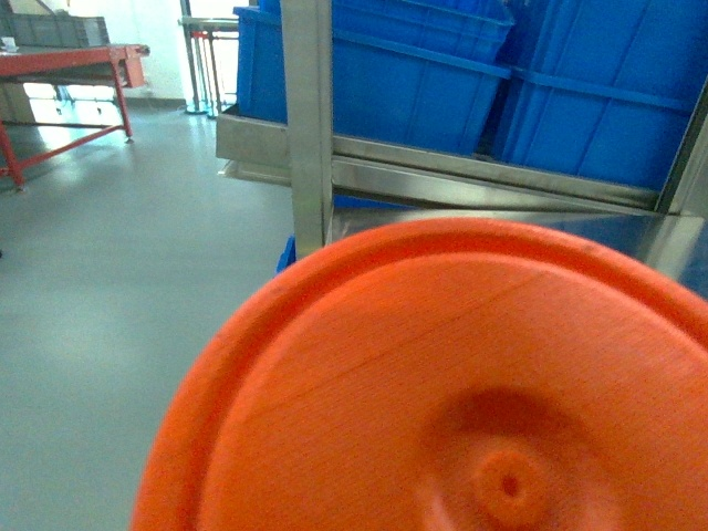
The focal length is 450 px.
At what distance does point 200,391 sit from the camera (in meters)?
0.079

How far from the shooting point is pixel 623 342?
0.082m

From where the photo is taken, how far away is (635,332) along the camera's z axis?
0.270 feet

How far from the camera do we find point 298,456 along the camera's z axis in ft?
0.245

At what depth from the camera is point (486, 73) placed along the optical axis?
2.468 feet

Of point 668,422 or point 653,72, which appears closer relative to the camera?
point 668,422

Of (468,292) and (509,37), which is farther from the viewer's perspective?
(509,37)

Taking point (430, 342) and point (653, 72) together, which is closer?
point (430, 342)

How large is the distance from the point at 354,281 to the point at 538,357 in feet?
0.123

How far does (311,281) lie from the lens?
0.291 feet

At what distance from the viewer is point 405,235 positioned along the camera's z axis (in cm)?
9.4

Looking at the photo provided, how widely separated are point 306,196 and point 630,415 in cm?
67.6

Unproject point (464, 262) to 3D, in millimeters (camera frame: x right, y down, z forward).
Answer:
(21, -3, 91)

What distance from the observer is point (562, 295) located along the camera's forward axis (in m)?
0.086

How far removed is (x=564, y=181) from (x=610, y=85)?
0.535ft

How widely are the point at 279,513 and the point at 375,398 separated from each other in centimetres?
2.4

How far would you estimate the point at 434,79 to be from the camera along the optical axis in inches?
30.01

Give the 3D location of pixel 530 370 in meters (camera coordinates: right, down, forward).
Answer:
(0.031, 0.017, 0.081)

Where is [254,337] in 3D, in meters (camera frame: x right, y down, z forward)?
(-0.020, 0.012, 0.083)

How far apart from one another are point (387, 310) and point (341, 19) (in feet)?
2.525
